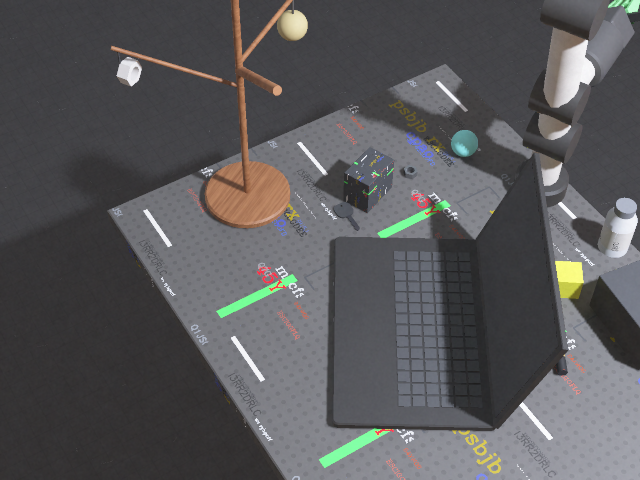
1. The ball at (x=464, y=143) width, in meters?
The real width of the ball at (x=464, y=143) is roughly 0.04 m.
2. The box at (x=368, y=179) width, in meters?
A grasp on the box at (x=368, y=179) requires a jaw opening of about 0.10 m.
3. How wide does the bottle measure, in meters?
A grasp on the bottle requires a jaw opening of about 0.04 m.
